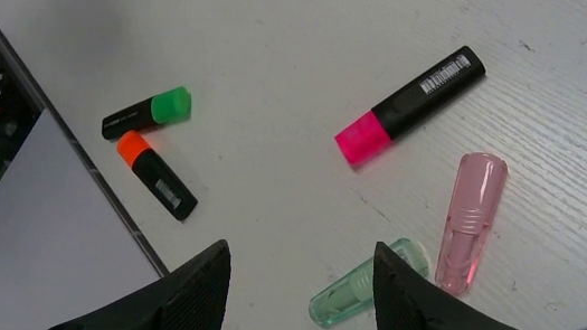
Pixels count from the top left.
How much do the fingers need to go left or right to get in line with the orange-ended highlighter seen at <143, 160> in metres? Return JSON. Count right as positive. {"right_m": -0.149}
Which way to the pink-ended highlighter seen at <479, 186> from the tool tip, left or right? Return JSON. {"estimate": "right"}
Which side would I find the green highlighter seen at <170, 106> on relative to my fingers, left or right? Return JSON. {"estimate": "left"}
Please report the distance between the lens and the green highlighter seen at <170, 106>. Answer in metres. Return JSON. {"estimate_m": 0.382}
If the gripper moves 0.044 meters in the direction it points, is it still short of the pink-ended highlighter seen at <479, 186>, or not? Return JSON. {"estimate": true}
